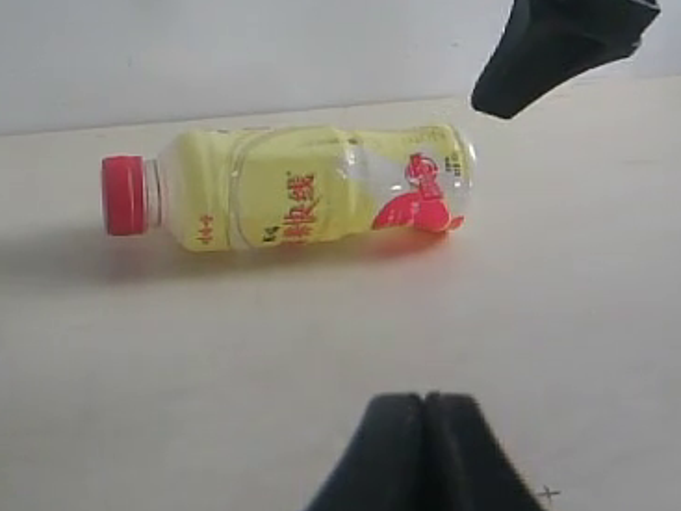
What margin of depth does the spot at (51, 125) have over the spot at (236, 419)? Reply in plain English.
Close to 21.8 centimeters.

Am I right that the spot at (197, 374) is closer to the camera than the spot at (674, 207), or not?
Yep.

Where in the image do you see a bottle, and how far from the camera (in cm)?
(297, 186), 47.7 centimeters

